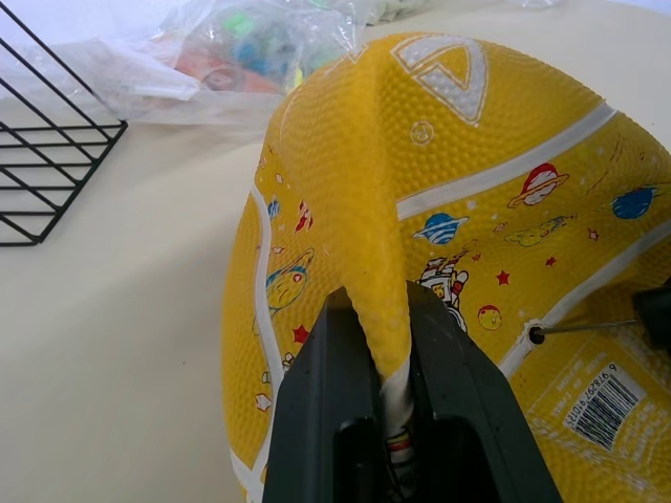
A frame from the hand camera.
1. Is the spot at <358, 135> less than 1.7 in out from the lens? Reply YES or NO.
NO
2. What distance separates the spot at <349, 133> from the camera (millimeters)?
77 mm
